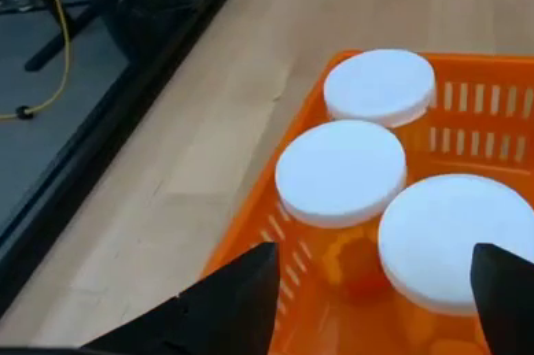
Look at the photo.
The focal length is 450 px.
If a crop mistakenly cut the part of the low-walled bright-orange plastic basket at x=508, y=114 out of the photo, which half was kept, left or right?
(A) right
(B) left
(B)
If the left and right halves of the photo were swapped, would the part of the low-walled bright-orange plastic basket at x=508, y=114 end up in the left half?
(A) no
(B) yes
(B)
